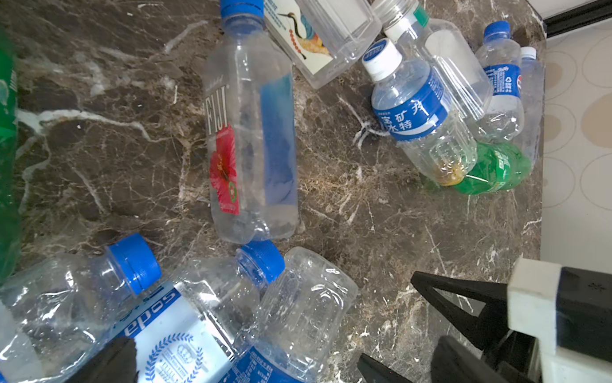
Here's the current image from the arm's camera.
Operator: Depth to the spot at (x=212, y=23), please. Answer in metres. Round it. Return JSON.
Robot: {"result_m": 0.22}
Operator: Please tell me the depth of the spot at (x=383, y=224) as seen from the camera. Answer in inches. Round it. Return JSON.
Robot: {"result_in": 13}
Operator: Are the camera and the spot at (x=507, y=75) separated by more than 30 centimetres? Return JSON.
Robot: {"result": true}
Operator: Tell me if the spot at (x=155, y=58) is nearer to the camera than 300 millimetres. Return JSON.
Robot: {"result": true}
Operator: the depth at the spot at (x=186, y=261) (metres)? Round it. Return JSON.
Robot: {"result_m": 0.21}
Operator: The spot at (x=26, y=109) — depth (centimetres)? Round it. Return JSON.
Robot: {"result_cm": 15}
